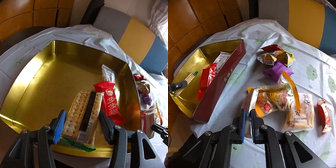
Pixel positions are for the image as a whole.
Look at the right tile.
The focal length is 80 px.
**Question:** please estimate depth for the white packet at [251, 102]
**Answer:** 0.121m

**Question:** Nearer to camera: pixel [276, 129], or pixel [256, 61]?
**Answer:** pixel [276, 129]

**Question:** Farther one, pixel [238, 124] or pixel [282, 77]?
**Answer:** pixel [282, 77]

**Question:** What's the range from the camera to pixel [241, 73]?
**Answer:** 0.217m

